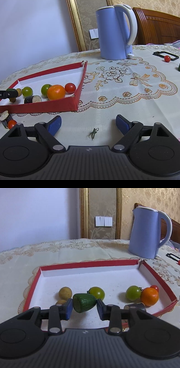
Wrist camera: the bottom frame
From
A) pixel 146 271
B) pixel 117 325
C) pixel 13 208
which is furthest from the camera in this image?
pixel 13 208

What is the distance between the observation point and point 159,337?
45 mm

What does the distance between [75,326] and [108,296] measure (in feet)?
0.324

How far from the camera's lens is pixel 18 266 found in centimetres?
33.3

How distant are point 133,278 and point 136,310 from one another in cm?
20.9

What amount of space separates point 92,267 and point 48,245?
365 mm

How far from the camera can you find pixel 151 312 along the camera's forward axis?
18.3cm

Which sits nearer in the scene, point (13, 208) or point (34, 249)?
point (34, 249)

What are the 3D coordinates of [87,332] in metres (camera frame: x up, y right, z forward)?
(-0.035, -0.001, 0.060)

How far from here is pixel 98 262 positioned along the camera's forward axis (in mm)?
285

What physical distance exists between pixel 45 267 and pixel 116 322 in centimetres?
24.5

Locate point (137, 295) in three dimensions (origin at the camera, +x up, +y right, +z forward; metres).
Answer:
(-0.037, 0.100, 0.196)

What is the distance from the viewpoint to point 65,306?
0.335 feet

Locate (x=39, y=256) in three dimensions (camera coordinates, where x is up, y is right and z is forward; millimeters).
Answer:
(92, -215, 397)

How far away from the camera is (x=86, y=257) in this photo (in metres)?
0.389

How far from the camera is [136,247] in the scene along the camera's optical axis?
1.356 feet

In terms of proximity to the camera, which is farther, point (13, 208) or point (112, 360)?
point (13, 208)

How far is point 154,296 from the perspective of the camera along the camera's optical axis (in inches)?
7.17

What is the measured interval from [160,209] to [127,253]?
4.402 feet

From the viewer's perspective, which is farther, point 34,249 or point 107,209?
point 107,209

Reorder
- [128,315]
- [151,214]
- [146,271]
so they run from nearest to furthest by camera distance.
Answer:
[128,315] < [146,271] < [151,214]

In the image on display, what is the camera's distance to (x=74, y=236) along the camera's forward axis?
87.7 cm

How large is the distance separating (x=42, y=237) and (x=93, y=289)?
2.592 ft
